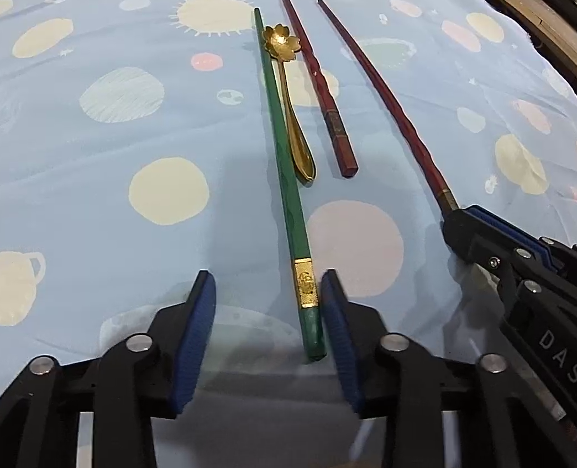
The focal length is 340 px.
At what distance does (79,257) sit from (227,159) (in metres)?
0.08

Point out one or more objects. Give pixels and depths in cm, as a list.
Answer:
- green chopstick (286, 174): 15.3 cm
- spoon (300, 151): 16.1 cm

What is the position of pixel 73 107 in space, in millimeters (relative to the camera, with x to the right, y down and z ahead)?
(-119, -67, 151)

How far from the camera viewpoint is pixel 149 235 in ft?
0.43

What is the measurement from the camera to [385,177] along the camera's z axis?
168 millimetres

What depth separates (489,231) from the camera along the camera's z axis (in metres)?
0.13

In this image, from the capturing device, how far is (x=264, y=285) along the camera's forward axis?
0.437 feet

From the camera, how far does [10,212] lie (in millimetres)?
120

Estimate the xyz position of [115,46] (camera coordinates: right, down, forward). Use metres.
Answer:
(-0.114, -0.121, 0.177)

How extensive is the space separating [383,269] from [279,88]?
11.6 cm

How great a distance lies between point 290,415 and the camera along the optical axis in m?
0.11

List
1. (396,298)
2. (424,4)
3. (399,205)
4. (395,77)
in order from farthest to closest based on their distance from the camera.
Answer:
1. (424,4)
2. (395,77)
3. (399,205)
4. (396,298)

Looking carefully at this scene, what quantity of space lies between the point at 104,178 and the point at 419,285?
0.496 ft

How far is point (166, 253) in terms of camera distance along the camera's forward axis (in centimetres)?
13.1

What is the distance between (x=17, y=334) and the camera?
10.1 cm

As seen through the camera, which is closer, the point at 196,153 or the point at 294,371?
the point at 294,371

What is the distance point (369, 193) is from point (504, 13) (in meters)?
0.53

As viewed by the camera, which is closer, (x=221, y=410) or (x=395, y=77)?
(x=221, y=410)
